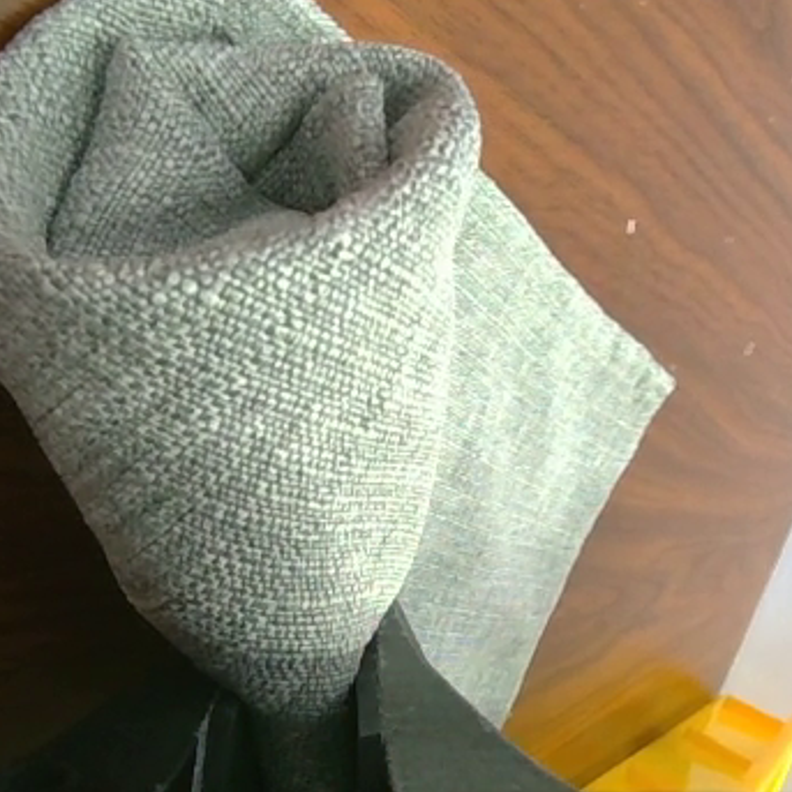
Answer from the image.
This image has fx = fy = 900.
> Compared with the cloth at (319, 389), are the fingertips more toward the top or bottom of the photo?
bottom
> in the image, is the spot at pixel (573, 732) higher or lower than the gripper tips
lower
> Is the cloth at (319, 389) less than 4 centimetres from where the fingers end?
nope
